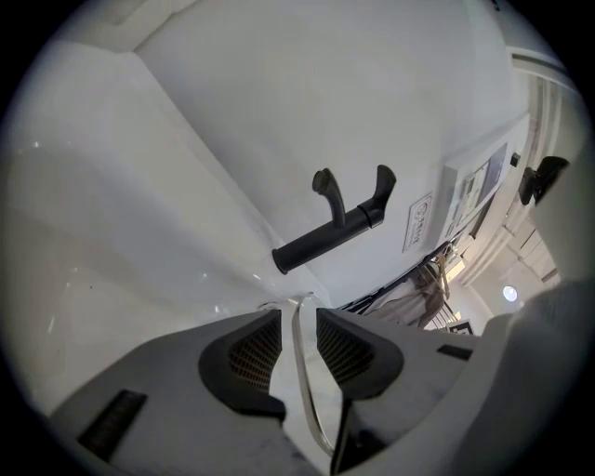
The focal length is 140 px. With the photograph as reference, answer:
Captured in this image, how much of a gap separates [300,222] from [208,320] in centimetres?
22.8

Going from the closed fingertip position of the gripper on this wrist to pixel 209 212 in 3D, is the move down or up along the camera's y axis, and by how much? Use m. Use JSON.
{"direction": "up", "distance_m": 0.079}

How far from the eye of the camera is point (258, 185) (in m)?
0.211

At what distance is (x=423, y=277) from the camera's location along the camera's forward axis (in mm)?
703

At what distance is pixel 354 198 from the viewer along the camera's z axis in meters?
0.293

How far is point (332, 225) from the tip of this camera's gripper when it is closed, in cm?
12.8

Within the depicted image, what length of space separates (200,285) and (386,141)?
0.386m

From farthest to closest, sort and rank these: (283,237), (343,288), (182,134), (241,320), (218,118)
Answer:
1. (343,288)
2. (283,237)
3. (218,118)
4. (182,134)
5. (241,320)

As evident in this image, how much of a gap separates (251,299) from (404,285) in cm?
94.5

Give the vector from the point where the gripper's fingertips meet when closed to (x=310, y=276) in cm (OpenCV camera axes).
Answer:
(2.4, 4.5, 25.2)

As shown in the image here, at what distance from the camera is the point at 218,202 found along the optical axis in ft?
0.464

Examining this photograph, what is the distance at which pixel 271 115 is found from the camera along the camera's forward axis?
0.526ft

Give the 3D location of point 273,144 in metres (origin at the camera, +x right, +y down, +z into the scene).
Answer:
(-0.036, -0.142, 0.186)

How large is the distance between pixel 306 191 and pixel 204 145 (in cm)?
17.4

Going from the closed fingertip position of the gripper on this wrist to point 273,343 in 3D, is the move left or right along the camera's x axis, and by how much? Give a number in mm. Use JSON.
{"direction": "left", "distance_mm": 25}

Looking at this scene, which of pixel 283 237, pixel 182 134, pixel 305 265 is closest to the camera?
pixel 182 134

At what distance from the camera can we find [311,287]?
1.093ft

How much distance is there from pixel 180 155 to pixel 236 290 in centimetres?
15.4

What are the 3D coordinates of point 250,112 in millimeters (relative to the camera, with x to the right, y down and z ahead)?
(-66, -176, 150)

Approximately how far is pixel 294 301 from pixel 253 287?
8.9cm

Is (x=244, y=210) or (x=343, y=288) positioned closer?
(x=244, y=210)

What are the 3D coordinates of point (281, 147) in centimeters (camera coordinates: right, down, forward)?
(-2.6, -14.0, 19.1)

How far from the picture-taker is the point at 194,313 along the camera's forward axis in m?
0.144

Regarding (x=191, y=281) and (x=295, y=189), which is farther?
(x=295, y=189)

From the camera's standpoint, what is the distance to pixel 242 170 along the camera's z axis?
0.191 meters

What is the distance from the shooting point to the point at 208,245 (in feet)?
0.358

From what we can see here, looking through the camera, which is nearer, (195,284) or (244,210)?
(195,284)
